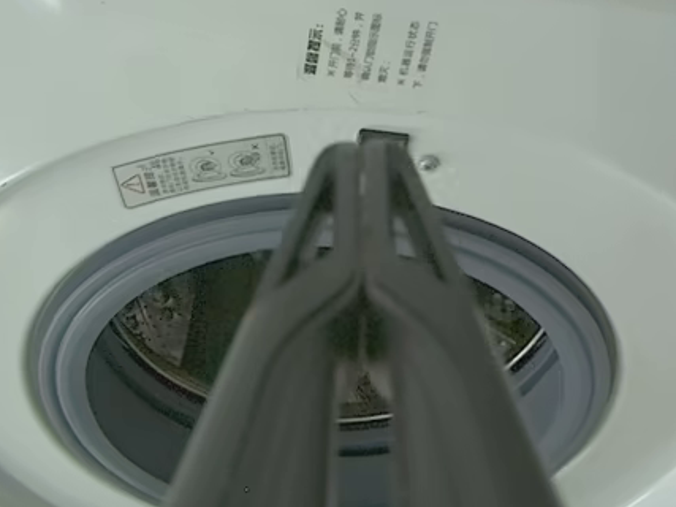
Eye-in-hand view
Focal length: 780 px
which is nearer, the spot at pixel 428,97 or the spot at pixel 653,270 spot at pixel 428,97
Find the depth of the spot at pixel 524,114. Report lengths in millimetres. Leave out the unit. 306
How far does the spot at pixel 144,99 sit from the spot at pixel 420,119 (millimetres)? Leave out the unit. 115
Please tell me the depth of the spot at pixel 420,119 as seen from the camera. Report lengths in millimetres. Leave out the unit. 332
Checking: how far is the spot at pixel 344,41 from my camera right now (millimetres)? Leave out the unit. 283
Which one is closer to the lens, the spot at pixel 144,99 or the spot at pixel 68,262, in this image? spot at pixel 144,99
